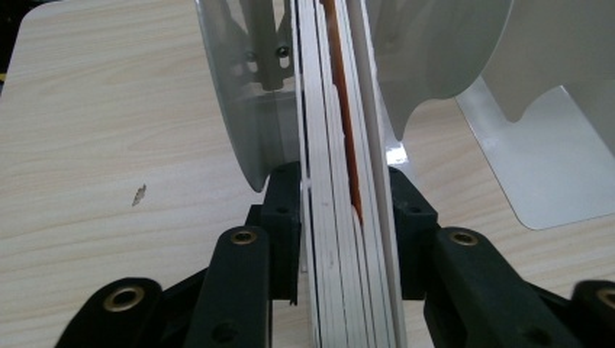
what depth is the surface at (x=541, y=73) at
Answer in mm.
~177 mm
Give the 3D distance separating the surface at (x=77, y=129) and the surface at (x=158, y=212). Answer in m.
~0.101 m
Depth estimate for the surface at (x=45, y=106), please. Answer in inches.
~9.7 in
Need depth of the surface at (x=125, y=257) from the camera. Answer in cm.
~19.5 cm
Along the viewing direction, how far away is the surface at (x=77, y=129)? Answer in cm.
~23.6 cm
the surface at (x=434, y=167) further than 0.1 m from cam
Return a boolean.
true
